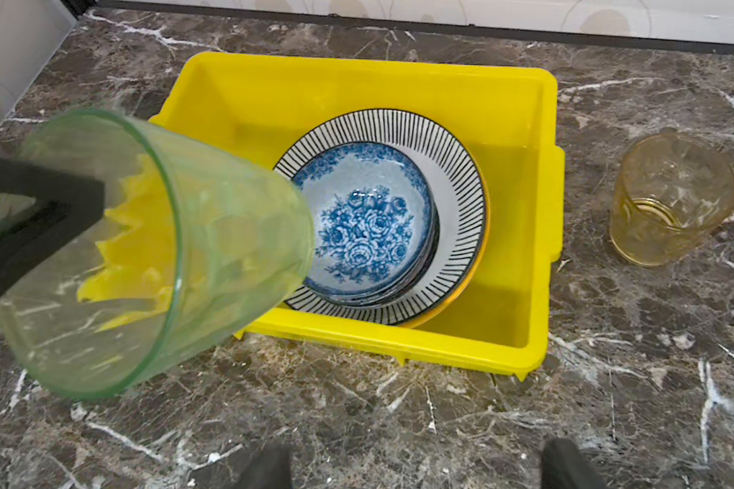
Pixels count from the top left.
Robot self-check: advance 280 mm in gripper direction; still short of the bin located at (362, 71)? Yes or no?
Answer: Yes
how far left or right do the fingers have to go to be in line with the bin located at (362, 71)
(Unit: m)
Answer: Left 0.046 m
